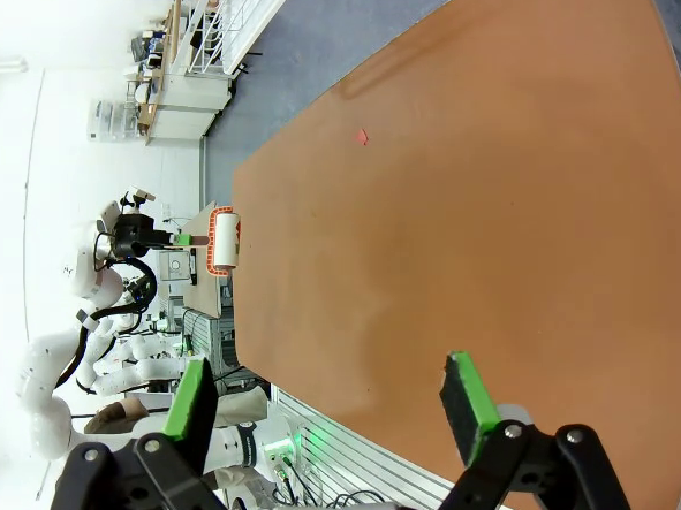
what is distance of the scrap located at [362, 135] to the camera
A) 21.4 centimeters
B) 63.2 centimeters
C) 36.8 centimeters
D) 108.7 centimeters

B

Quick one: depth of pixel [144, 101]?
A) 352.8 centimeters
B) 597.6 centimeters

A

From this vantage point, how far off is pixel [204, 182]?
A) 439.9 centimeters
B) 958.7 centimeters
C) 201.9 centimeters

A

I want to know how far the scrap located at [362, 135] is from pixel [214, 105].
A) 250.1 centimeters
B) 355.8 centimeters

B

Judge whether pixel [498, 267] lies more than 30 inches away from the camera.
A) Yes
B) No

B

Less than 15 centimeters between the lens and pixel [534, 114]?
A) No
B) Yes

A

